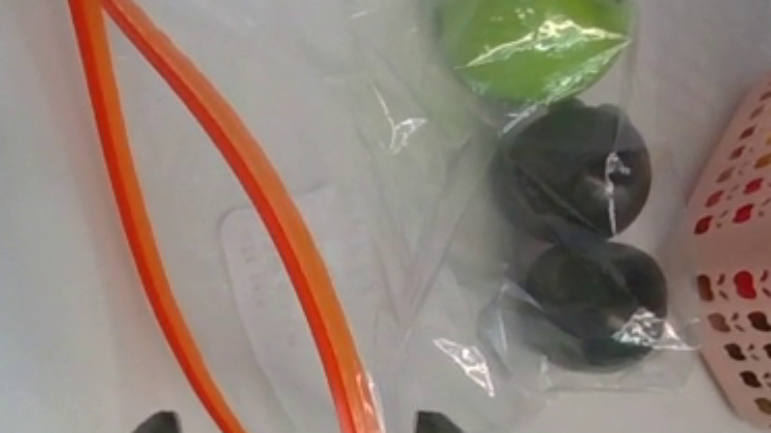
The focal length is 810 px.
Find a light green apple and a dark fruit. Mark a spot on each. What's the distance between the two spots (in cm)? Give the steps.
Light green apple: at (535, 11), depth ≈ 32.4 cm
Dark fruit: at (573, 170), depth ≈ 34.6 cm
Gap across the image ≈ 6.4 cm
Depth gap = 34.6 − 32.4 = 2.2 cm
Total distance = √(gap across the image² + depth gap²) = √(6.4² + 2.2²) = 6.8 cm
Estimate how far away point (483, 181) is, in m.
0.373
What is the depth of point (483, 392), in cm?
36.6
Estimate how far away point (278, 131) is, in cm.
31.1
